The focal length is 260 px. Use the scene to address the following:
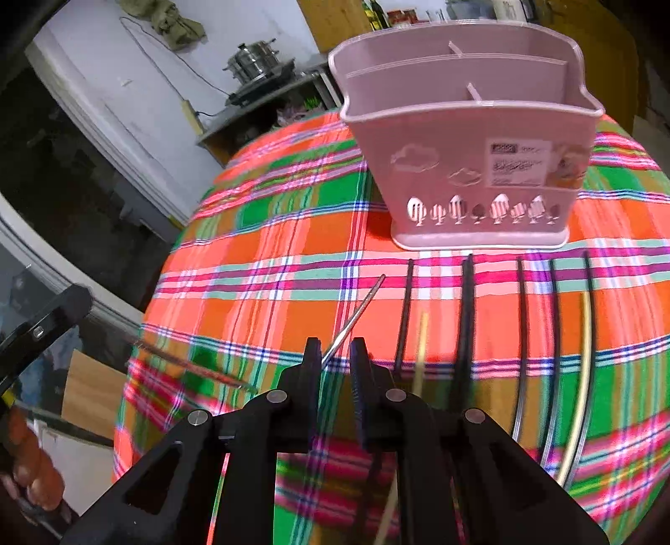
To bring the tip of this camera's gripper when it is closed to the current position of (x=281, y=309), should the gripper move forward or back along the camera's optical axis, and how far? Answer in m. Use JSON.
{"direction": "forward", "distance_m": 0.074}

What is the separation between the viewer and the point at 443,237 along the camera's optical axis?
0.166 m

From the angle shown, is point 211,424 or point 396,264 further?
point 396,264

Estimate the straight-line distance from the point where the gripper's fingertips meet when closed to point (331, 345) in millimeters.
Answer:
43

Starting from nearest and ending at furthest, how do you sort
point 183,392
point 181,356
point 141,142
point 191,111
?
point 183,392 → point 181,356 → point 141,142 → point 191,111

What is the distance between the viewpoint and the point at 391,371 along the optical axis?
0.478 ft

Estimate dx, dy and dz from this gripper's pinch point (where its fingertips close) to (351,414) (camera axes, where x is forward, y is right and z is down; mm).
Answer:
(12, 10, 44)

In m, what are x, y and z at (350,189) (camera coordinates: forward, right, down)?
(0.234, 0.017, -0.087)

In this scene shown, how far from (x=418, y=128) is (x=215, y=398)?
0.780 feet

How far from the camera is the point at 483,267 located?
0.150 m

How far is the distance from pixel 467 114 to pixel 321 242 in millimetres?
157

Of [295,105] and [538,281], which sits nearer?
[538,281]

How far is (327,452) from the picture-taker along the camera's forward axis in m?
0.134

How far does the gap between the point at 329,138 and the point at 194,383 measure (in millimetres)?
358

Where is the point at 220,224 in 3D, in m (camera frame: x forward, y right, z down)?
(0.321, -0.152, -0.077)

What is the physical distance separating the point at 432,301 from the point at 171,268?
35.3cm

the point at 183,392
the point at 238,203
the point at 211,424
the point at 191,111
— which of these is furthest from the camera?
the point at 191,111

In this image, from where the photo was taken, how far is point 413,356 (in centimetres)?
14.4

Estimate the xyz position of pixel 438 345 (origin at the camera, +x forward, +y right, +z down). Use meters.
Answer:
(0.141, 0.063, 0.038)

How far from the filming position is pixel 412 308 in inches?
6.28

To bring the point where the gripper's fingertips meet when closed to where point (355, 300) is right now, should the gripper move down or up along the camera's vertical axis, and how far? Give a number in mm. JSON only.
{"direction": "up", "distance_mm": 23}

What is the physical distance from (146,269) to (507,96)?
265.3 centimetres

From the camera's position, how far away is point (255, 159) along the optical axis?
1.366 feet

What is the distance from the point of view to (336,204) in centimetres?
23.2

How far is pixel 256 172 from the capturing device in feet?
1.199

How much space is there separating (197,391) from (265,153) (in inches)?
15.54

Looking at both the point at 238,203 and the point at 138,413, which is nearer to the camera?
the point at 138,413
